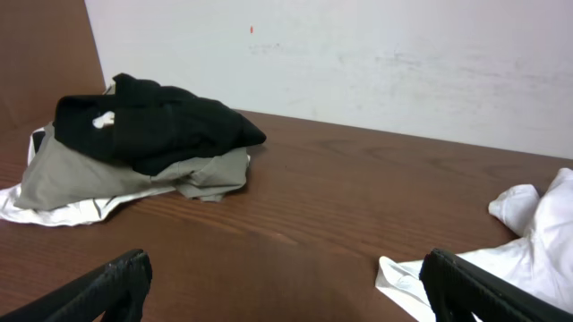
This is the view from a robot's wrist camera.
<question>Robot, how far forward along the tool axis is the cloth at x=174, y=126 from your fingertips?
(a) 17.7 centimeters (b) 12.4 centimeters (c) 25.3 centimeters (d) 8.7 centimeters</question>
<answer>c</answer>
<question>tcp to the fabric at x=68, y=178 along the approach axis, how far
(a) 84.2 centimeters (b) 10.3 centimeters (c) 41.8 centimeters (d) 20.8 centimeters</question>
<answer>d</answer>
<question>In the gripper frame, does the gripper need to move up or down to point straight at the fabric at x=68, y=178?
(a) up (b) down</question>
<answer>b</answer>
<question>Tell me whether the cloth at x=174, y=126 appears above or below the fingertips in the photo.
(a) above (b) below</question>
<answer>a</answer>
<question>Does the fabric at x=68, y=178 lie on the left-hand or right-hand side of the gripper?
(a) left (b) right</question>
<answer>a</answer>
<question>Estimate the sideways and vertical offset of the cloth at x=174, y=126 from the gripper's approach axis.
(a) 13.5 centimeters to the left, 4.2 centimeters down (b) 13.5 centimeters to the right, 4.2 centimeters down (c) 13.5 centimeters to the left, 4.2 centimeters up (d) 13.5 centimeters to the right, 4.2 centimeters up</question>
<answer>a</answer>
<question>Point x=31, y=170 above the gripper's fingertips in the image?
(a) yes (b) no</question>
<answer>a</answer>
